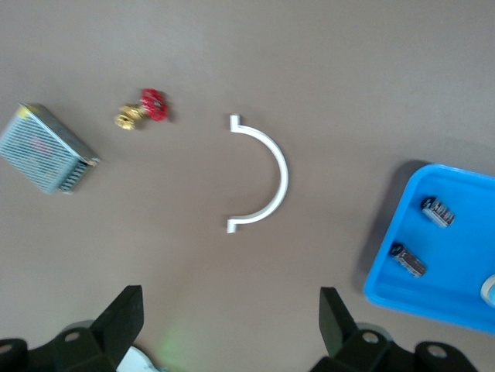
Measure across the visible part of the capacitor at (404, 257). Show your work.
Real size ≈ 6.9 cm
Edge pixels: (392, 246), (423, 274)
Size in the image = √((423 - 392)² + (274 - 246)²) = 42 px
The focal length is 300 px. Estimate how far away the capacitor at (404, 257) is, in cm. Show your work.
Depth = focal length × real size / size in the image = 300 × 6.9 / 42 = 49.3 cm
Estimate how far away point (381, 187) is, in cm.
49.6
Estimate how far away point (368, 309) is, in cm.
57.2
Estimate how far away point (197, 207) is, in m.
0.534
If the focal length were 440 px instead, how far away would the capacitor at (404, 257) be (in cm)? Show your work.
Depth = focal length × real size / size in the image = 440 × 6.9 / 42 = 72.3 cm
